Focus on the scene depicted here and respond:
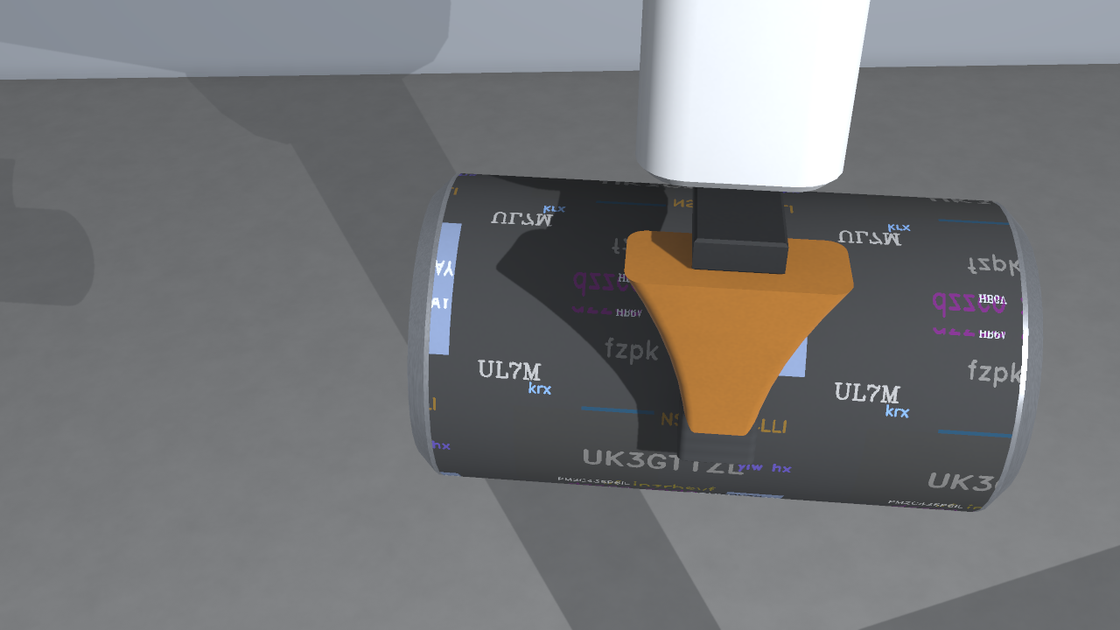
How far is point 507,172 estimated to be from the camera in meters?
2.718

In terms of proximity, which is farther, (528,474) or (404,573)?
(404,573)

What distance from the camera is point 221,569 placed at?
1.770 m

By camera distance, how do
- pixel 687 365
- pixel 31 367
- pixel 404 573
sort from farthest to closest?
pixel 31 367 > pixel 404 573 > pixel 687 365

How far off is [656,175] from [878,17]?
298.0 centimetres

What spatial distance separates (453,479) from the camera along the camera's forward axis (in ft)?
6.237

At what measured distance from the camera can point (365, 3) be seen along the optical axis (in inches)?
121.75

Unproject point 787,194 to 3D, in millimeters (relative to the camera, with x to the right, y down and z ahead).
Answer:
(47, -25, 256)

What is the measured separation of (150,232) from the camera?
2.581 metres

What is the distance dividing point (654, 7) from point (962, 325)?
0.087 meters

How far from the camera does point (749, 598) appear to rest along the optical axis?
1675 millimetres

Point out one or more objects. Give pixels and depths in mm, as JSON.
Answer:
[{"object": "can", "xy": [602, 382], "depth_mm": 238}]

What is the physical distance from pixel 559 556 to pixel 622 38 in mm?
1694

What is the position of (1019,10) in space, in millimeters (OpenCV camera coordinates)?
(1104, -732, 2968)

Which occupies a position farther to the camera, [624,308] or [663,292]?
[624,308]

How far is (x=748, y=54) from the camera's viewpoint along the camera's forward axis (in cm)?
19.6

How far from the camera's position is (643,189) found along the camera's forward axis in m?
0.256
